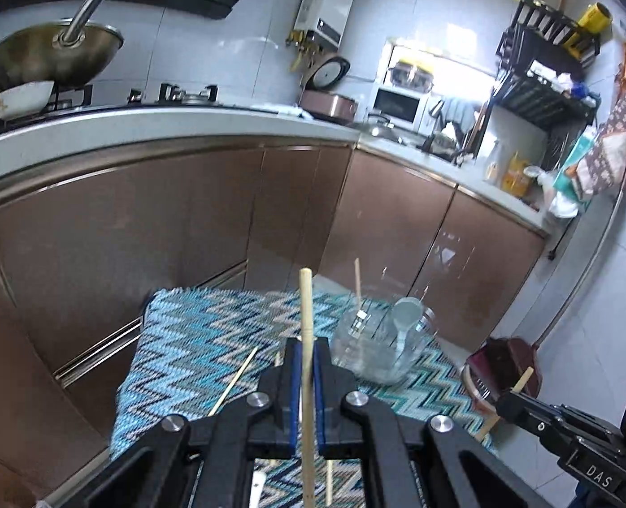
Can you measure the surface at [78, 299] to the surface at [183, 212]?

Just about 24.7 cm.

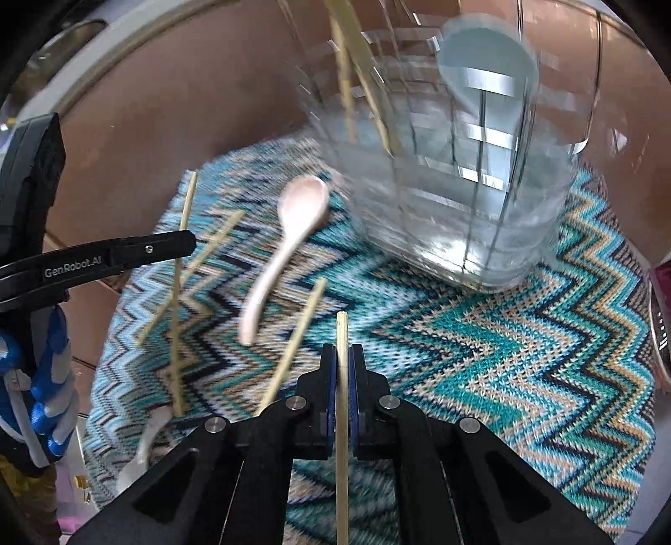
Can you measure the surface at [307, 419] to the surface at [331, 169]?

Just about 12.8 cm.

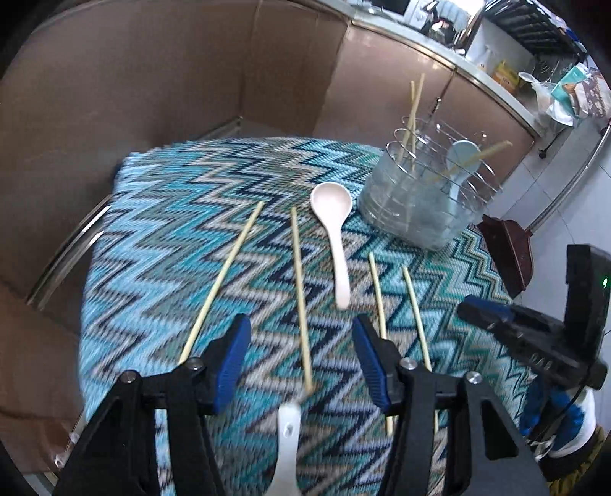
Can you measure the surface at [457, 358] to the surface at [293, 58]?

Just about 75.7 cm.

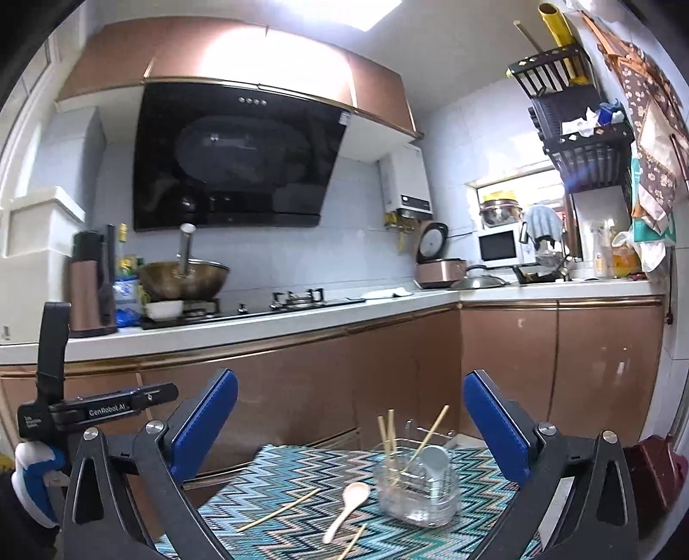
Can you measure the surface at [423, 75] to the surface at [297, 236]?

Just about 134.9 cm.

